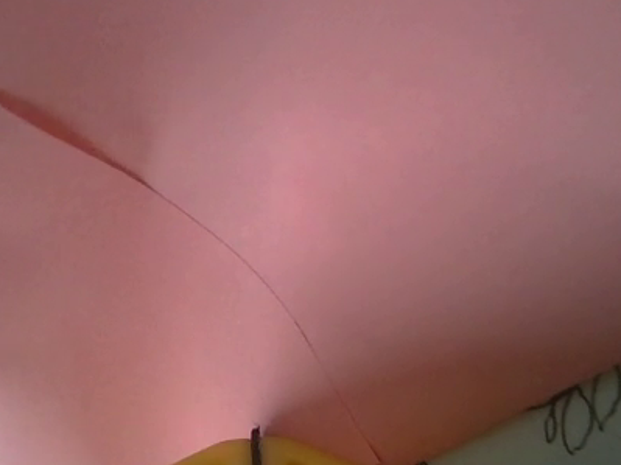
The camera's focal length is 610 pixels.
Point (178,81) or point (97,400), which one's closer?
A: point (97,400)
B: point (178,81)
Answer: B
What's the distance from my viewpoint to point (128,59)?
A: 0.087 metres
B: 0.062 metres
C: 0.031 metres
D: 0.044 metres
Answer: A
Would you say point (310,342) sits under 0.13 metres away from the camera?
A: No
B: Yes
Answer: B
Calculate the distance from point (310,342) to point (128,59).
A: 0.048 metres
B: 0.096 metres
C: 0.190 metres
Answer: A
